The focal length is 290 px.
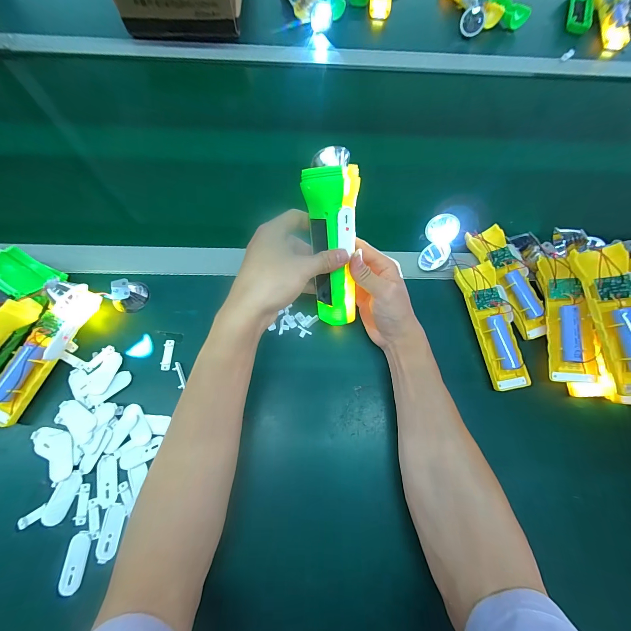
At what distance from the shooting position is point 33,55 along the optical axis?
0.595 meters

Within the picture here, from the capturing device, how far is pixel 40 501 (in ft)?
0.973

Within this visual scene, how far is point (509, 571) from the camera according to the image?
235mm

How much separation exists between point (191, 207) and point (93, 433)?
910mm

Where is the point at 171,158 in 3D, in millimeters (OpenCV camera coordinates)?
(-457, -497, 911)

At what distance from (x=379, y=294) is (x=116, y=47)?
727 mm

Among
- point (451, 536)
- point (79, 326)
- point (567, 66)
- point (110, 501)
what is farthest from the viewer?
point (567, 66)

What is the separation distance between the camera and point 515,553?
243 mm

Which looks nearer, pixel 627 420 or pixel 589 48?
pixel 627 420

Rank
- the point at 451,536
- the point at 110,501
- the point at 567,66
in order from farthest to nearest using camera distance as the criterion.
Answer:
the point at 567,66
the point at 110,501
the point at 451,536

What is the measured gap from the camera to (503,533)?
0.819 feet

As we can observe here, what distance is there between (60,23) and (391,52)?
0.898 meters

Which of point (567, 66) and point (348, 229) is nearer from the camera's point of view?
point (348, 229)

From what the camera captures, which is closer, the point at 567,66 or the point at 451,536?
the point at 451,536

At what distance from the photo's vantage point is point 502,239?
1.341 feet

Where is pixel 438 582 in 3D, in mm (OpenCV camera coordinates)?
(111, 241, 262)

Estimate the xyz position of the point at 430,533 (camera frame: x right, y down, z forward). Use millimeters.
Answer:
(105, 199, 266)

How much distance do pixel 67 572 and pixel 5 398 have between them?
0.608 ft

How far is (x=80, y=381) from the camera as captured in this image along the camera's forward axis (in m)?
0.332

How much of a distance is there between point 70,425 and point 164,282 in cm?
18.9

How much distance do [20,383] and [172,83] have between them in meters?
0.696

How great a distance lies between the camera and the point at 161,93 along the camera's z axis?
68.5cm

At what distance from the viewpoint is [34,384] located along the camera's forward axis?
1.044 ft
